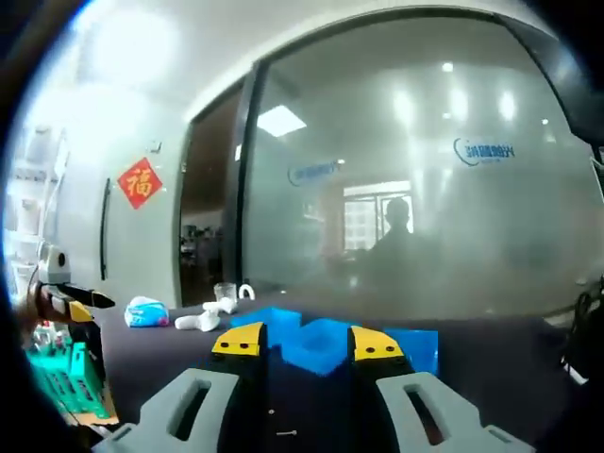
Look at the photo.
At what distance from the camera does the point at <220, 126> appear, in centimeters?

In this image, the depth of the point at <220, 126> is roughly 125.4 centimeters.

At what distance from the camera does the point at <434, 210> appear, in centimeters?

In this image, the depth of the point at <434, 210> is roughly 52.1 centimeters.

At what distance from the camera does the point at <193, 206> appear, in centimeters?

In this image, the depth of the point at <193, 206> is roughly 139.2 centimeters.

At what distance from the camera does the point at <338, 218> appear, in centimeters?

In this image, the depth of the point at <338, 218> is roughly 69.5 centimeters.

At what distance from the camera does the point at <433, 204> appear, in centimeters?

In this image, the depth of the point at <433, 204> is roughly 52.2 centimeters.

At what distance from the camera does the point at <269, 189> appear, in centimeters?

In this image, the depth of the point at <269, 189> is roughly 88.4 centimeters.

